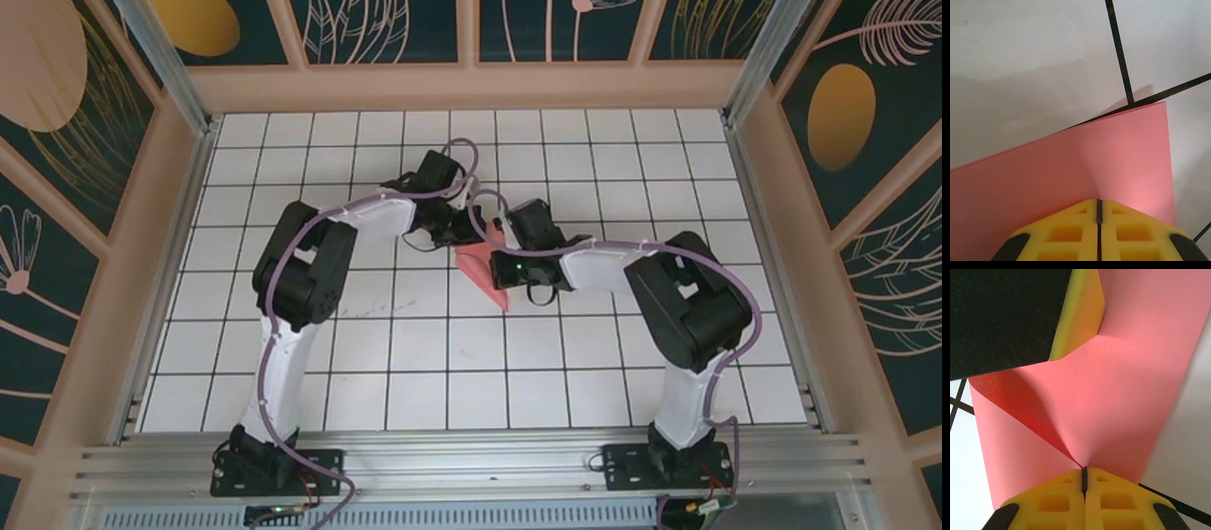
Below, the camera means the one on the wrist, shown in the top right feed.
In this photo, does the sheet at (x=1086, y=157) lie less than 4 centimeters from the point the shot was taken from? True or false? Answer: False
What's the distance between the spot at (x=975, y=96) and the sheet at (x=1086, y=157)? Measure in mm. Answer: Around 46 millimeters
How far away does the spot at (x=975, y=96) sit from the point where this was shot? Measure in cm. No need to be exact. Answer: Around 7 centimeters
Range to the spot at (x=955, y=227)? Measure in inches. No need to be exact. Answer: Around 3 inches
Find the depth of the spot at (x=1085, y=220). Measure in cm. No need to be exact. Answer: Around 7 centimeters
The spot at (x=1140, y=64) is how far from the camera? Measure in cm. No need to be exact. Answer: Around 10 centimeters
